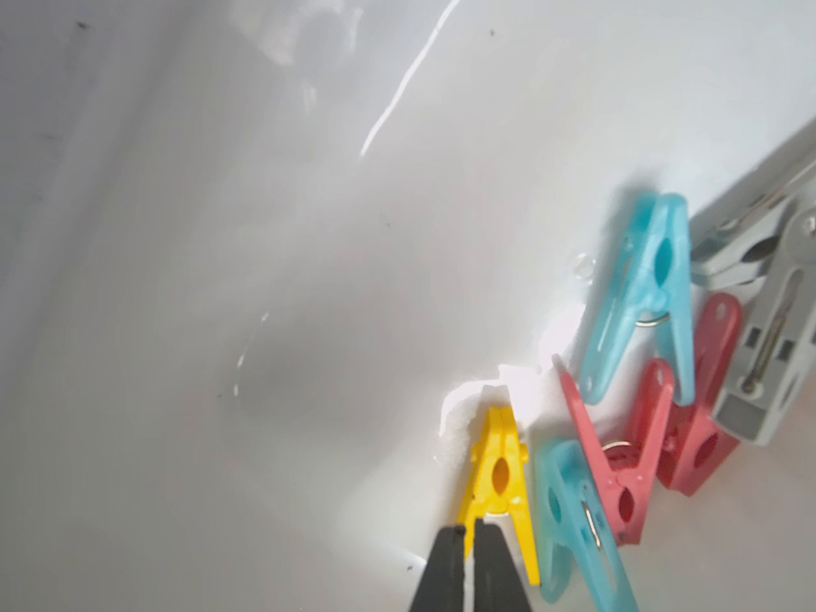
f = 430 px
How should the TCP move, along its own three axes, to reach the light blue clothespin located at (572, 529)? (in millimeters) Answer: Shift 40 mm right, 33 mm down and 23 mm forward.
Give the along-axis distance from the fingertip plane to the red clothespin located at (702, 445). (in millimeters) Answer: 37 mm forward.
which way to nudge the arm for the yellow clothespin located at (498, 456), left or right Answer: The answer is right.
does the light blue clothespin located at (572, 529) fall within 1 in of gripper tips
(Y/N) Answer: N.
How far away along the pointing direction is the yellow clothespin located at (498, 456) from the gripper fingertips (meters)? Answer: About 0.033 m, forward only.
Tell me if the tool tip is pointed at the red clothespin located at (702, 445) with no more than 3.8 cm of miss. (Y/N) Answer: N.
